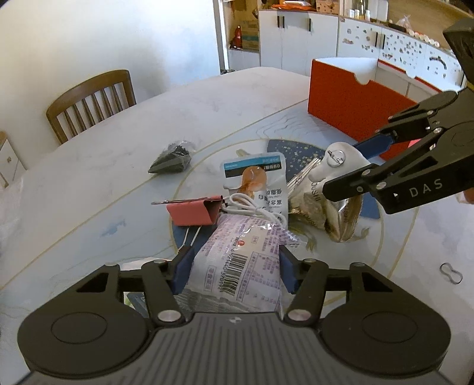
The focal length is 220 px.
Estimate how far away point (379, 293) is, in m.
0.062
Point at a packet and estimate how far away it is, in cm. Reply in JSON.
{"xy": [259, 175], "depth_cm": 23.1}
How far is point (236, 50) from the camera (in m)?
2.522
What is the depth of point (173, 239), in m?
0.217
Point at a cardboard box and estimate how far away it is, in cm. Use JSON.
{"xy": [249, 27], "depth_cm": 212.6}
